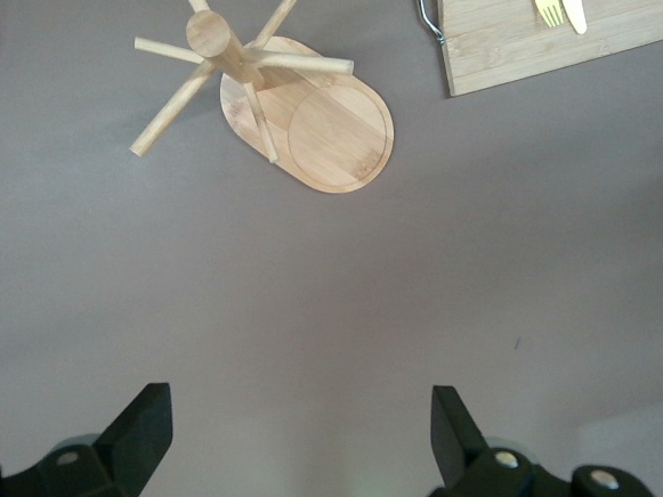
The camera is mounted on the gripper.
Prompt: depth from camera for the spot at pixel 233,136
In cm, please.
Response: The spot at pixel 233,136 sits 53.9 centimetres from the camera.

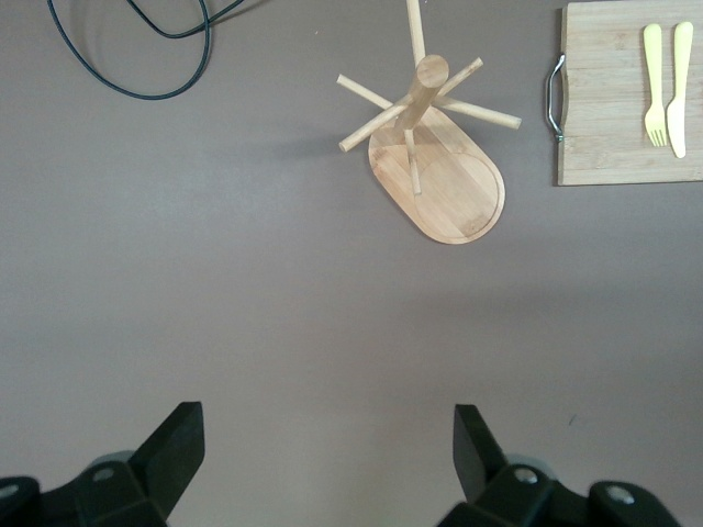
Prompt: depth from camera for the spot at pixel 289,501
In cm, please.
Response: The spot at pixel 289,501 sits 68.0 centimetres from the camera.

